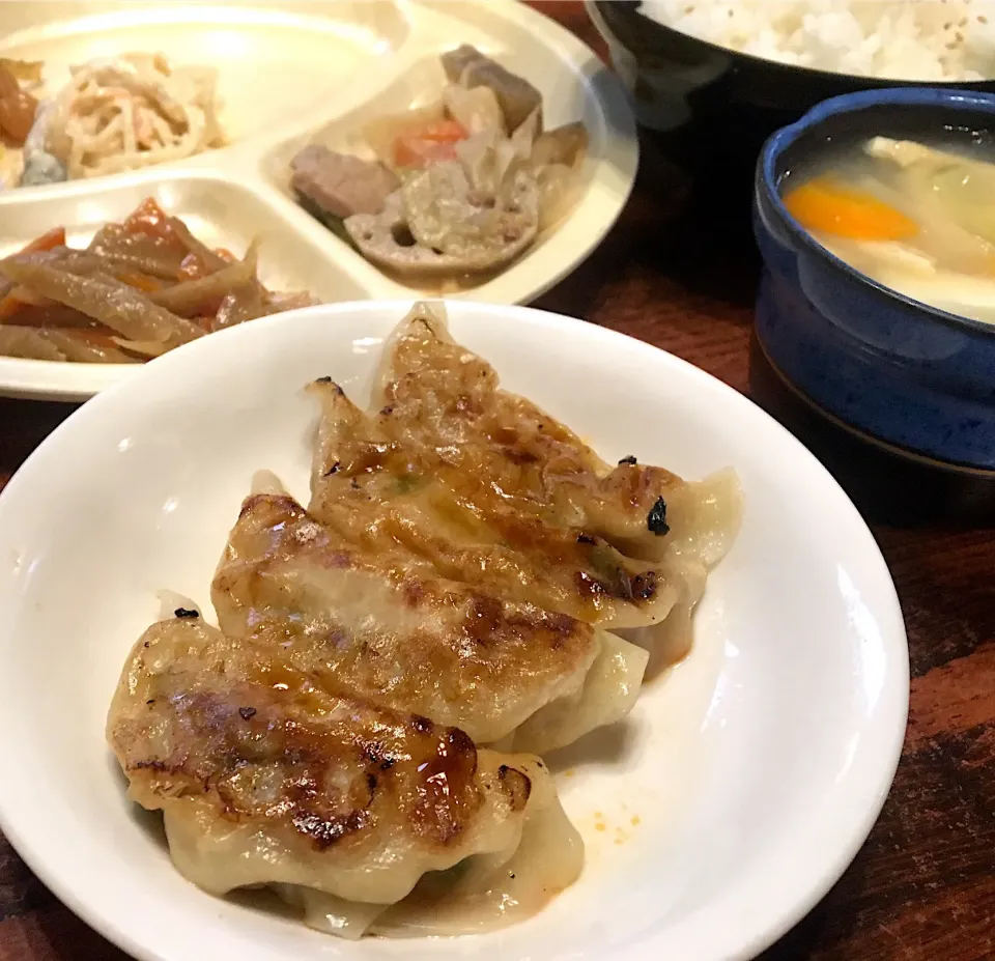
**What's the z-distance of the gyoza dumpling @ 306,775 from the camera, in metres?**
Roughly 0.236 m from the viewpoint.

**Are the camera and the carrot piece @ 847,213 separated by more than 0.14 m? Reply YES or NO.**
YES

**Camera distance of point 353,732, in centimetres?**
Its depth is about 24.0 cm.

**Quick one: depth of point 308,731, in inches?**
Roughly 9.4 in from the viewpoint.

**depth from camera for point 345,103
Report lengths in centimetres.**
Around 45.4 cm.

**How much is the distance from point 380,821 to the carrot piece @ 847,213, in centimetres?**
Straight line: 19.2 cm.

